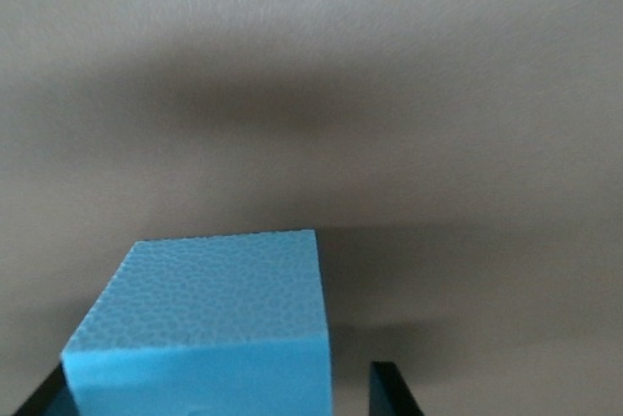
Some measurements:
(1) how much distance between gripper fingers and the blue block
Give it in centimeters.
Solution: 6.0 centimeters.
